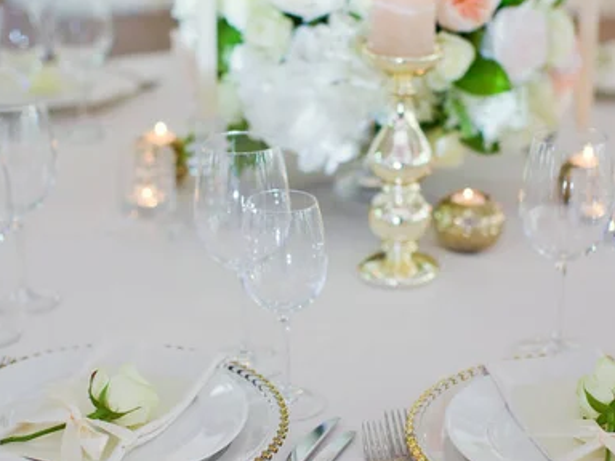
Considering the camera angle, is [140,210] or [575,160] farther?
[140,210]

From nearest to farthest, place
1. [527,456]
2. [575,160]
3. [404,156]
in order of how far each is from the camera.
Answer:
1. [527,456]
2. [575,160]
3. [404,156]

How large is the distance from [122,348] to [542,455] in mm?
460

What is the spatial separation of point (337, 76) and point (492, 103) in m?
0.23

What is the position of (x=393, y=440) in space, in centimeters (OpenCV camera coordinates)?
(8, 21, 115)

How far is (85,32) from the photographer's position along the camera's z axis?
2.24 m

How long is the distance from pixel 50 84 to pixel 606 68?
115cm

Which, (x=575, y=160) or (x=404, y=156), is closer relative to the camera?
(x=575, y=160)

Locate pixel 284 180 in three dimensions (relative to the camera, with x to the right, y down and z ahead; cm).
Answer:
(-3, -6, 133)

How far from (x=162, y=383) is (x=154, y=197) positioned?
2.03 feet

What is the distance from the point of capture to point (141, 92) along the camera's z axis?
2.52m

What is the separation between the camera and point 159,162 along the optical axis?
1.78 meters

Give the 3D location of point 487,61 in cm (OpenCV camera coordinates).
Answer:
(26, -24, 166)

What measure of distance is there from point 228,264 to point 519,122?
0.56m

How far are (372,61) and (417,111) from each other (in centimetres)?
15

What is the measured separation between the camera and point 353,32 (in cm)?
164

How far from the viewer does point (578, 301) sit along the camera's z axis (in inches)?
60.1

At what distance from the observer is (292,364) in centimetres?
135

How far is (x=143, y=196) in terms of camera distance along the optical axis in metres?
1.80

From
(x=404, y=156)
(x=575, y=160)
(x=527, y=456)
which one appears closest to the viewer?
(x=527, y=456)

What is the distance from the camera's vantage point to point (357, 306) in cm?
151

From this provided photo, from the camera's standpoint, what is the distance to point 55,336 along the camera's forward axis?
1437 millimetres

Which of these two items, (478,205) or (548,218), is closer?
(548,218)
